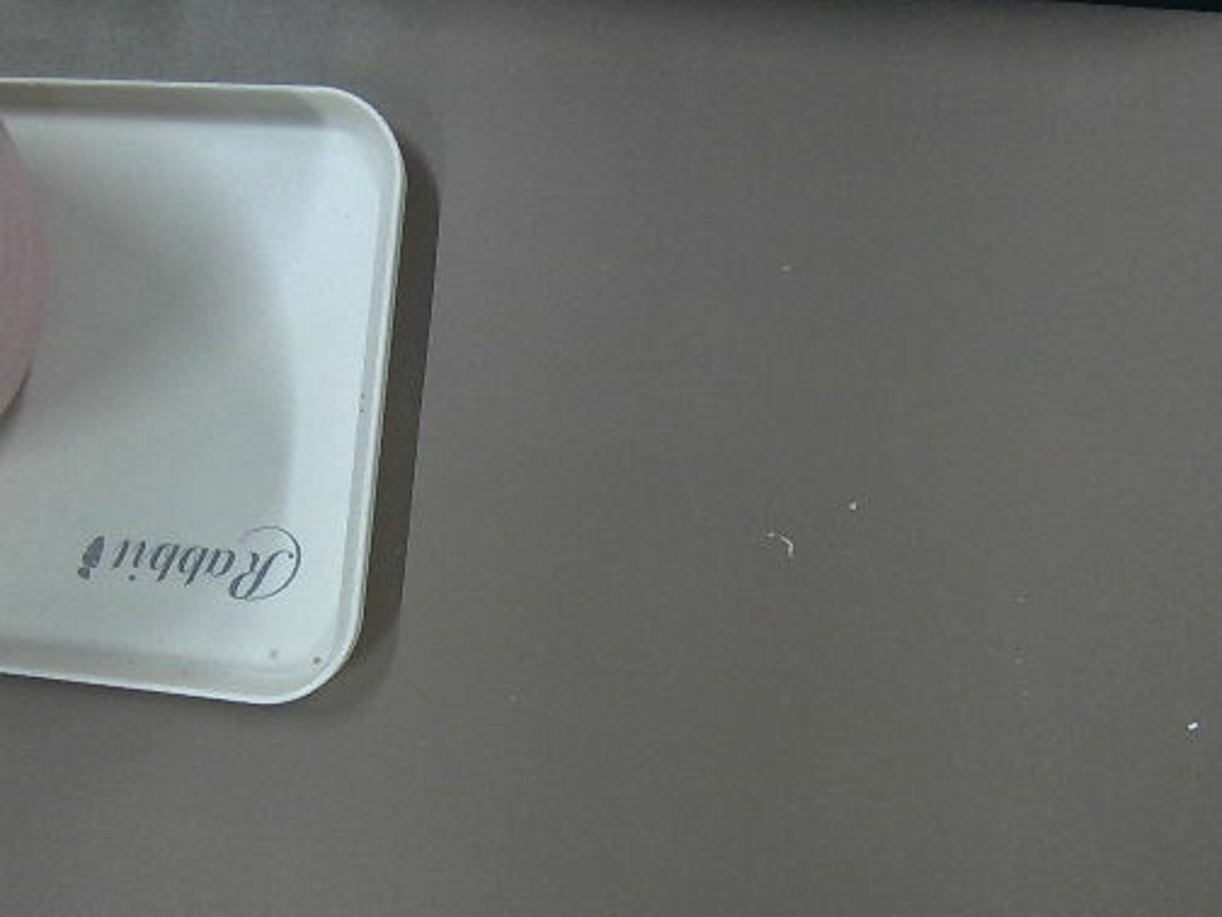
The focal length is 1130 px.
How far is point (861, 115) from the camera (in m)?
0.394
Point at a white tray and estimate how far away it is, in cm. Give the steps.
Location: (153, 423)
Edges: (111, 684), (174, 83)
Span in the image = sqrt((174 - 111)^2 + (684 - 83)^2) = 604 px
Physical span ≈ 22.7 cm
Distance = focal length * physical span / span in the image = 1130 * 22.7 / 604 = 42.5 cm
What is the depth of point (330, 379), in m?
0.413
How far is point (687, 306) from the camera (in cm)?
40.1
